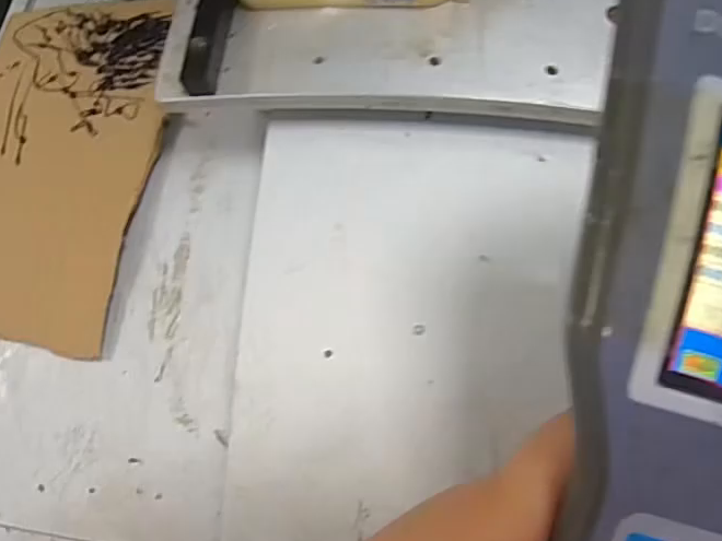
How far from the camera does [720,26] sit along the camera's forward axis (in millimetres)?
93

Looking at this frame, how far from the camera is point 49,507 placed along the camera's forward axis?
0.232 m

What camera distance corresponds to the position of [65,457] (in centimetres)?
23.8

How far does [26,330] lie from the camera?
25.4cm

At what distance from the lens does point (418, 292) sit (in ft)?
0.717

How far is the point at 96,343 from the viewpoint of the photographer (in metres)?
0.247

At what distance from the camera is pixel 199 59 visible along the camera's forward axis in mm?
220

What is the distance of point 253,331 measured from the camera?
22.1cm
